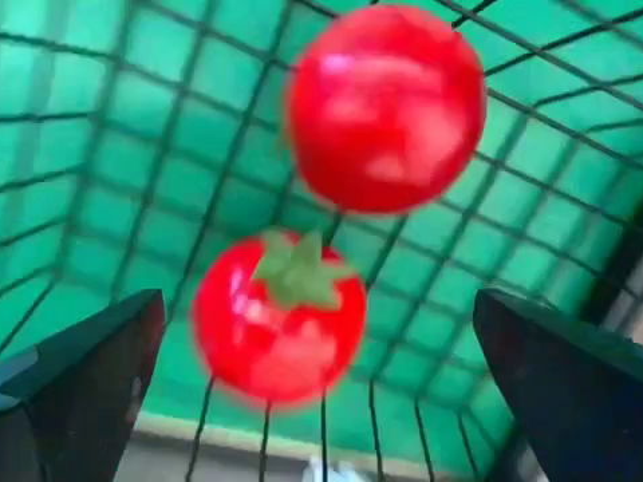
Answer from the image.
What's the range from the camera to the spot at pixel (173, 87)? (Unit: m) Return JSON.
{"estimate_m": 0.190}

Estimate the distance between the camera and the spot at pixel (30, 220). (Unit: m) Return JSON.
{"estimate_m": 0.206}

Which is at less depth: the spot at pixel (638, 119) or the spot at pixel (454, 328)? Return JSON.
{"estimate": "spot at pixel (638, 119)"}

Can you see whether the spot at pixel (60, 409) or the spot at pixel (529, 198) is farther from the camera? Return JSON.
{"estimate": "spot at pixel (529, 198)"}

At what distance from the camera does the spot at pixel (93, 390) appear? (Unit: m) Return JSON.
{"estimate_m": 0.072}

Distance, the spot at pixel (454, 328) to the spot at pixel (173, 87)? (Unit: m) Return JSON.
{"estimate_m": 0.201}

